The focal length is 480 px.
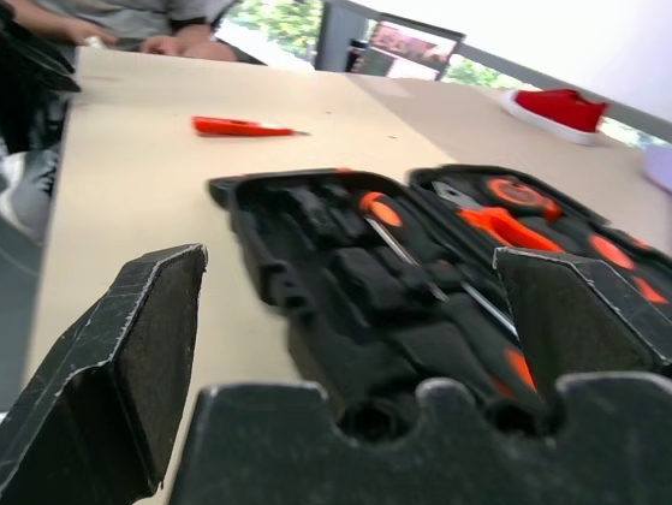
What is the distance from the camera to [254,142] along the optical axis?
457 millimetres

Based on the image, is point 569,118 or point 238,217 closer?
point 238,217

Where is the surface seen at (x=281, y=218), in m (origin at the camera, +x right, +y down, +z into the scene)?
(-0.037, -0.024, 0.327)

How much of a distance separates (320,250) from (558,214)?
20.6 cm

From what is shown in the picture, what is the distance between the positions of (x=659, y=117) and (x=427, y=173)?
58.9cm

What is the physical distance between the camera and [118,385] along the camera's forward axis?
0.06 m

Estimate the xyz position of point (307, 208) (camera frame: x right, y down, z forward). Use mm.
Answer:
(-20, -30, 324)

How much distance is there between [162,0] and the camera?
1.08m

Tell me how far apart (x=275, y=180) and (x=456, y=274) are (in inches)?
5.57

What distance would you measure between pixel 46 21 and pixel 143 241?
0.91 meters

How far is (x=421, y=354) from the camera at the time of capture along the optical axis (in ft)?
0.72

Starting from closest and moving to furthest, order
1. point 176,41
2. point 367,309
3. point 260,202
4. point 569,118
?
point 367,309
point 260,202
point 569,118
point 176,41

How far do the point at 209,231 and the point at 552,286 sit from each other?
0.836ft

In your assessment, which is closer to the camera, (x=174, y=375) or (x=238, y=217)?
(x=174, y=375)

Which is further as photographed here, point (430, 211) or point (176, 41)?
point (176, 41)

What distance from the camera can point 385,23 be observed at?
42.02 inches

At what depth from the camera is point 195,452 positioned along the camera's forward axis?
0.149ft

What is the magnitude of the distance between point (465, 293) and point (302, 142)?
0.27m

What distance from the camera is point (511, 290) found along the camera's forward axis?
0.328 feet

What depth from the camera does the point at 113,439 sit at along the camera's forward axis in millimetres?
62

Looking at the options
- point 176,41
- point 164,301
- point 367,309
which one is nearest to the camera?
point 164,301

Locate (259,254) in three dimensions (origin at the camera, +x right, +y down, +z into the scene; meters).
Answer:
(-0.042, 0.001, 0.262)

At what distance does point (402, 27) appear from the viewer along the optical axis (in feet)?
3.37
